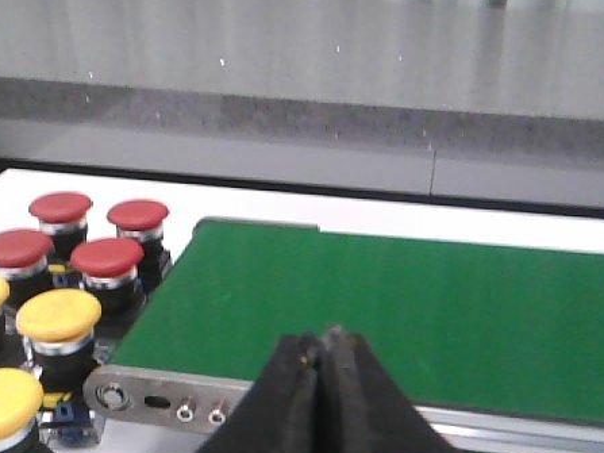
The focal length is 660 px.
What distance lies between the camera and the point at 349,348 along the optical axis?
112 millimetres

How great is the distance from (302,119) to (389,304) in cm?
29.1

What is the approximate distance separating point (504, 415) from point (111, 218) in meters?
0.261

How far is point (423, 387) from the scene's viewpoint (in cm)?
28.3

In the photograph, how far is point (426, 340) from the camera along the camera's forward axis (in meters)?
0.315

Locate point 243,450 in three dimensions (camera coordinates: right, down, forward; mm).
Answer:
(-7, 26, 78)

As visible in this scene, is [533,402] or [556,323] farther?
[556,323]

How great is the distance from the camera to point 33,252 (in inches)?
14.69

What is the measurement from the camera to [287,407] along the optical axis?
0.301ft

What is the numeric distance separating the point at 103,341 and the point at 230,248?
90mm

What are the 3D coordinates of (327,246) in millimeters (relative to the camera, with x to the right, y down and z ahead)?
(15, 12, 397)

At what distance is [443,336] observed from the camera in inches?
12.48

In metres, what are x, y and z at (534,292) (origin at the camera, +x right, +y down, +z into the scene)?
(0.125, 0.036, 0.355)

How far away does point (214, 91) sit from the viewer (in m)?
0.603

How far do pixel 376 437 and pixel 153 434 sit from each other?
0.297 meters

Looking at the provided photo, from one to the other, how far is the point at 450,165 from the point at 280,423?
53.5cm

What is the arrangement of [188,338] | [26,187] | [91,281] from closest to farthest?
[188,338]
[91,281]
[26,187]

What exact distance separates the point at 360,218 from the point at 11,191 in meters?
0.322

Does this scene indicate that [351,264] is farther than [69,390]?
Yes

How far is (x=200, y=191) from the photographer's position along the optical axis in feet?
2.072

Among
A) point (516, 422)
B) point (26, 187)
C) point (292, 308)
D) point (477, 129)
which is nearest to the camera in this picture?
point (516, 422)

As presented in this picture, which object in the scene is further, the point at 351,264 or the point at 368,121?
the point at 368,121

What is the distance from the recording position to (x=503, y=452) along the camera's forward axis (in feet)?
0.900
